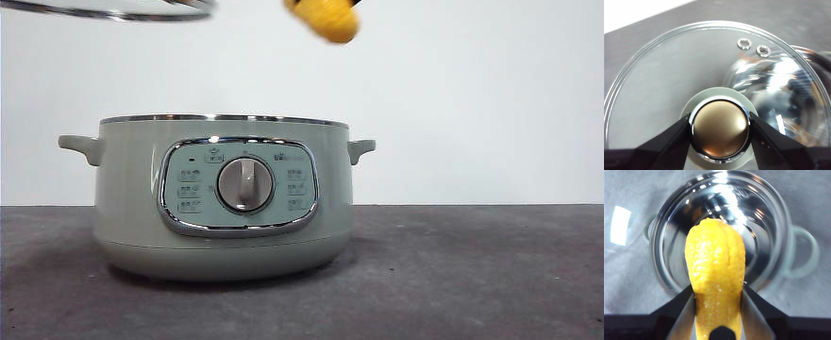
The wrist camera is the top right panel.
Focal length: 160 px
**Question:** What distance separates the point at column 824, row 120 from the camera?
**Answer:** 6.9 in

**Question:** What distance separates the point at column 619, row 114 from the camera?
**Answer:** 18.2 in

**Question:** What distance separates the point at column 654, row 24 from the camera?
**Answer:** 22.9 in

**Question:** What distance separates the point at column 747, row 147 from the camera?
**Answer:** 4.2 in

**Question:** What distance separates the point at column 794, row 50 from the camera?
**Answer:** 7.3 in

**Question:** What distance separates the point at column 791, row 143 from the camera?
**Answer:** 3.2 in

